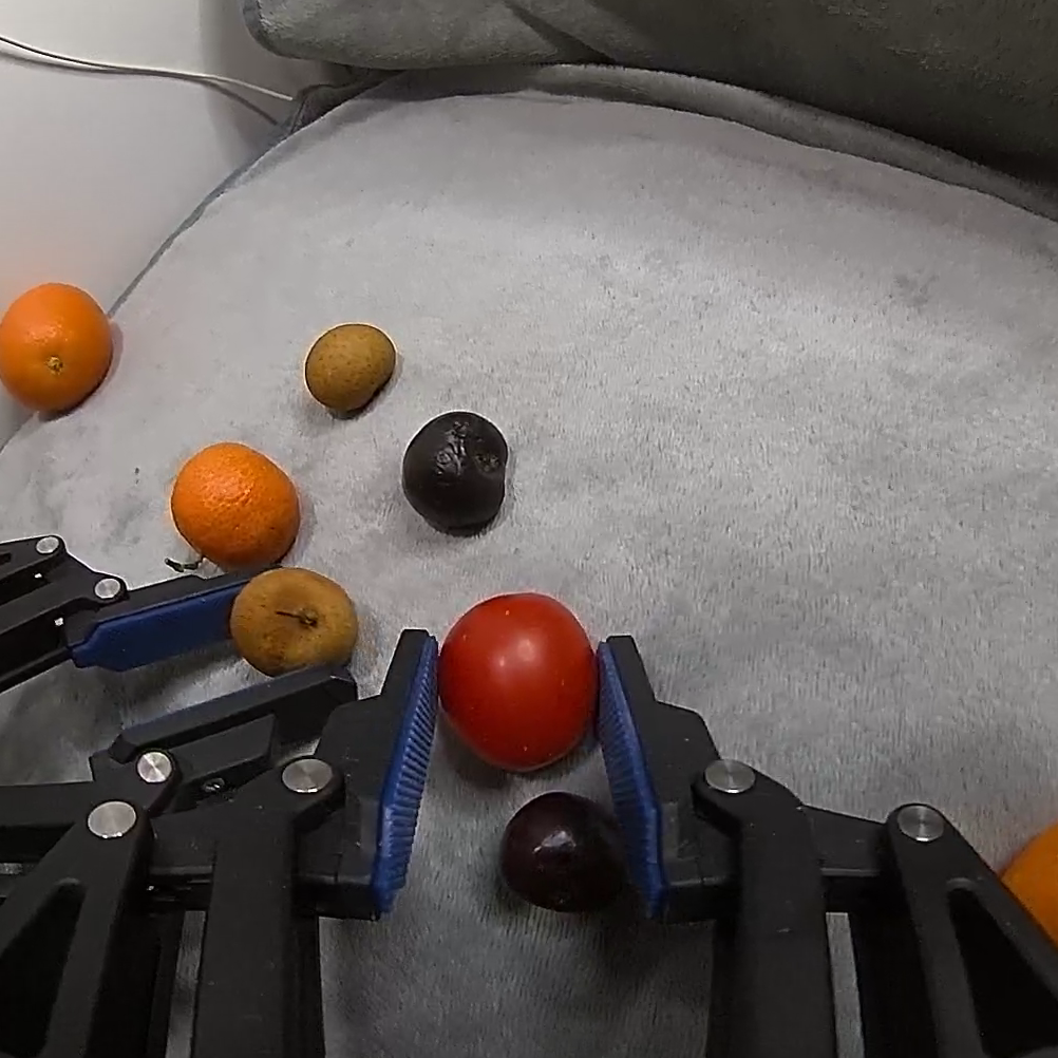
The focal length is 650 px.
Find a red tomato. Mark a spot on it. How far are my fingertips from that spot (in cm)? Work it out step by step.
Where the fingertips would meet: pixel (514, 667), depth: about 12.9 cm
Red tomato: pixel (518, 672), depth: about 10.8 cm
Ahead = object depth - fingertip depth = 10.8 - 12.9 = -2.1 cm
Right of the fingertips: about 0.1 cm
Down from the fingertips: about -0.5 cm
Distance = sqrt(ahead^2 + right^2 + down^2) = sqrt((-2.1)^2 + 0.1^2 + (-0.5)^2) = 2.2 cm
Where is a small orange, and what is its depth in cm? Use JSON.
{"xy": [56, 334], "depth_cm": 24.4}
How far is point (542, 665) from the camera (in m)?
0.109
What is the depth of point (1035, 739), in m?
0.087
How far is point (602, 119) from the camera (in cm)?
23.0
